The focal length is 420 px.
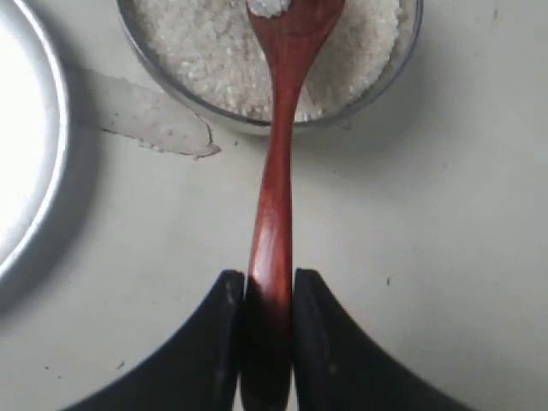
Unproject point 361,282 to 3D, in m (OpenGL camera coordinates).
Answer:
(0.051, -0.054, -0.241)

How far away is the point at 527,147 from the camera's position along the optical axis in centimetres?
28.1

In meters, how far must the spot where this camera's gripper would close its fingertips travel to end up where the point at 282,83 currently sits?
0.066

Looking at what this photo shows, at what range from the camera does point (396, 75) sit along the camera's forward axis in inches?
7.42

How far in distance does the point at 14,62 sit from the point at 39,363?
143mm

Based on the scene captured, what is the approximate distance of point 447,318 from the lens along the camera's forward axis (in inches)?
9.84

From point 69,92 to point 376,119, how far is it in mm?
171

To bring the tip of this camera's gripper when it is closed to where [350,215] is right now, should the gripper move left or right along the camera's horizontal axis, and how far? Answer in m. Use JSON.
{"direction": "right", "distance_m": 0.046}

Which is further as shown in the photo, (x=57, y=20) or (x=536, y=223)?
(x=536, y=223)

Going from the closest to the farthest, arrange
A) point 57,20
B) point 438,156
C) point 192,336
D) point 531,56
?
point 192,336, point 57,20, point 438,156, point 531,56

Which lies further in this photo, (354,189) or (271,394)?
(354,189)

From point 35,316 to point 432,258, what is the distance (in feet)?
0.704

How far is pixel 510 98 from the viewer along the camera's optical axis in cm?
28.4

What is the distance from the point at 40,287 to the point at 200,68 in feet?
0.422

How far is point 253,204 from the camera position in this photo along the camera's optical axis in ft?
0.761

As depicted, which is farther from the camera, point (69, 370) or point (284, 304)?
point (69, 370)

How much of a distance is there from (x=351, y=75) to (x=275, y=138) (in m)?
0.090

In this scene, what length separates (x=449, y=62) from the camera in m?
0.276

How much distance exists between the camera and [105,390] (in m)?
0.063

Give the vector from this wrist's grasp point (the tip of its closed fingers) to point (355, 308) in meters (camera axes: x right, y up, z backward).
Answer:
(0.047, -0.036, -0.118)

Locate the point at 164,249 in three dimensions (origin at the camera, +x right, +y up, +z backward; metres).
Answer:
(-0.055, -0.032, -0.218)

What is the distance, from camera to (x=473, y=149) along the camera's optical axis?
0.890ft

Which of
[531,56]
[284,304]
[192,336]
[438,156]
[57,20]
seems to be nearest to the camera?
[192,336]

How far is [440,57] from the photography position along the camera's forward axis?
27.5 cm

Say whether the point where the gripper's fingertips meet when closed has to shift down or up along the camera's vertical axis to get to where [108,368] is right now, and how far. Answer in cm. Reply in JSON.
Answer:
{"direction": "down", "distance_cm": 5.5}

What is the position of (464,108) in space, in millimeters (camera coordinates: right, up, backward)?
(124, 51, -274)

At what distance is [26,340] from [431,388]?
0.195 metres
